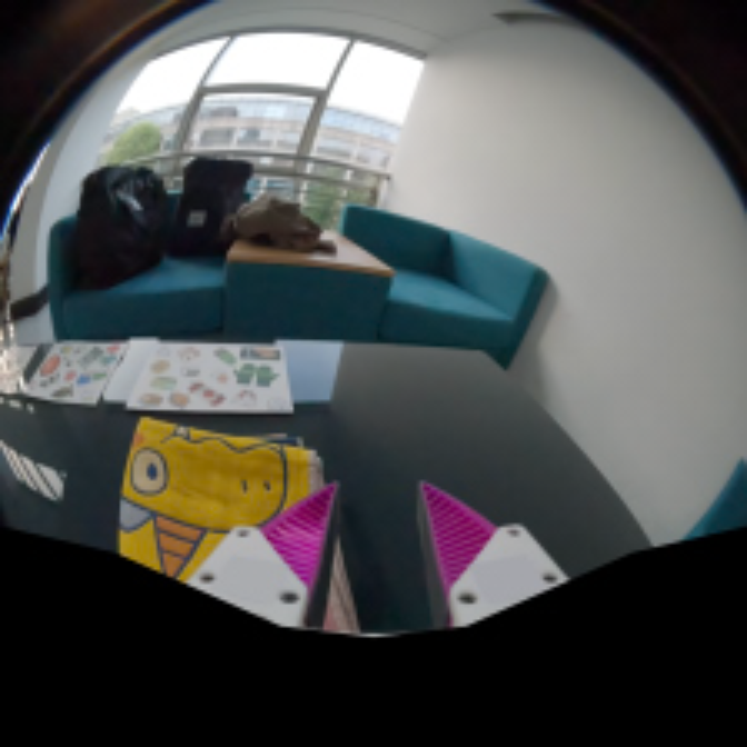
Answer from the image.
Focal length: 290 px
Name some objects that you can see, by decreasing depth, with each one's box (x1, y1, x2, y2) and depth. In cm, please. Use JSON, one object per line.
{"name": "teal sofa", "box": [340, 203, 547, 367], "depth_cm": 128.1}
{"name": "black backpack", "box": [167, 157, 253, 257], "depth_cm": 80.9}
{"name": "brown fabric bag", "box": [227, 193, 337, 253], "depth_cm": 69.6}
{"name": "white sticker sheet", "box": [127, 343, 293, 414], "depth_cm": 33.4}
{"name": "yellow cartoon cloth", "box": [120, 417, 323, 580], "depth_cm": 18.0}

